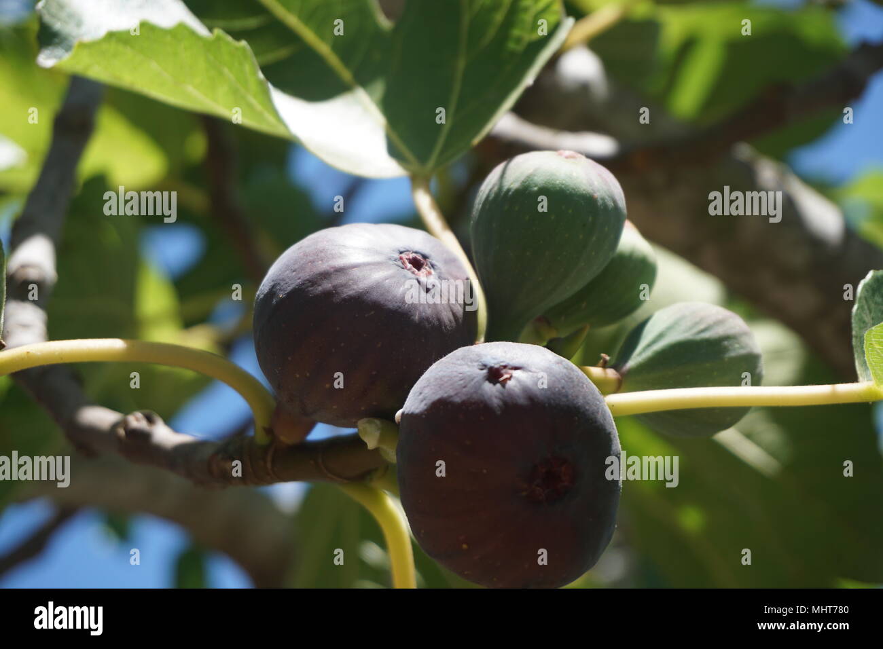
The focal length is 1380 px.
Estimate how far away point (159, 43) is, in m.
0.315
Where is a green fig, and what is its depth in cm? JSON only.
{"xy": [542, 234], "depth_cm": 29.9}
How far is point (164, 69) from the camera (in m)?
0.322
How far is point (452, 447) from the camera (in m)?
0.255
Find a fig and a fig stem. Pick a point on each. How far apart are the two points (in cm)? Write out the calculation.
Fig: pixel (509, 466), depth ≈ 25.3 cm
Fig stem: pixel (451, 243), depth ≈ 32.3 cm
Difference in the image plane ≈ 4.6 cm
Depth difference = 32.3 − 25.3 = 7.0 cm
Straight-line distance = √(difference in the image plane² + depth difference²) = √(4.6² + 7.0²) = 8.4 cm
